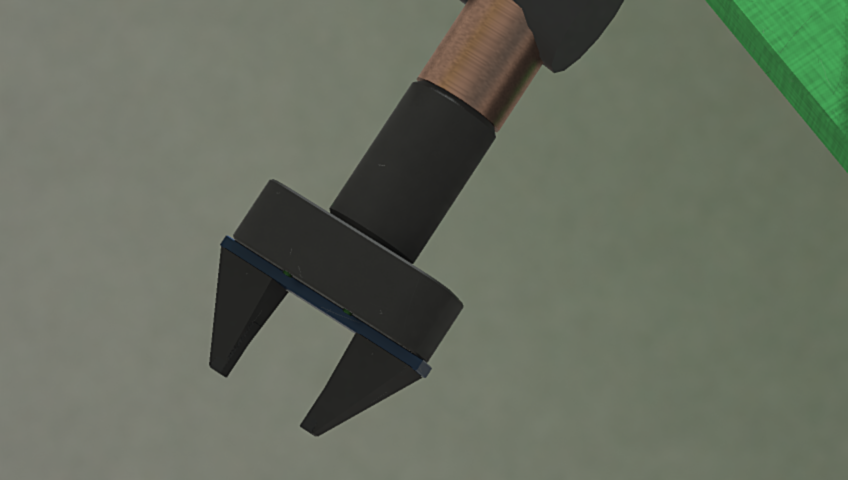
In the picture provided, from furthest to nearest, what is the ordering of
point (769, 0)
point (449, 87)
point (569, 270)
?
point (569, 270)
point (769, 0)
point (449, 87)

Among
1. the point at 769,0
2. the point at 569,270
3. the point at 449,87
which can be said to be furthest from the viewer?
the point at 569,270

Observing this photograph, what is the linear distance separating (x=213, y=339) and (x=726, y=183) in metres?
1.127

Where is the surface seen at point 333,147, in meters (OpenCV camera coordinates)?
(-0.081, -0.083, 2.220)

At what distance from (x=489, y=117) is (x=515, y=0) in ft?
0.179

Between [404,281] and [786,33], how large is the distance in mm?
353

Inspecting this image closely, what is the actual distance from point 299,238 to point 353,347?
0.181ft

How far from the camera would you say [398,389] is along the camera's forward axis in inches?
44.78

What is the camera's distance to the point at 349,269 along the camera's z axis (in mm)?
1117

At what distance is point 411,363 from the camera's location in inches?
44.02

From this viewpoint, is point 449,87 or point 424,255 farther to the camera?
point 424,255

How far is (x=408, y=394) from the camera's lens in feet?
7.011

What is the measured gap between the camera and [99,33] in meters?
2.262

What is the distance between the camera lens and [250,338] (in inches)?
45.26

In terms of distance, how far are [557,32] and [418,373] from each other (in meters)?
0.167

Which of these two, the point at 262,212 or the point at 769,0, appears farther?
the point at 769,0

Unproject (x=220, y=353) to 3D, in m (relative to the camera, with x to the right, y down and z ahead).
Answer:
(-0.094, 0.052, 1.142)

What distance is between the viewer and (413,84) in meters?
1.145

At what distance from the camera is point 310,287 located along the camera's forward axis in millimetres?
1132

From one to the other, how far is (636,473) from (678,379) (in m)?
0.092

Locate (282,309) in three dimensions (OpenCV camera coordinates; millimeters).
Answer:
(-123, 61, 2166)

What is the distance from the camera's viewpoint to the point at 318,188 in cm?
220.6

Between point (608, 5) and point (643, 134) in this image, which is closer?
point (608, 5)
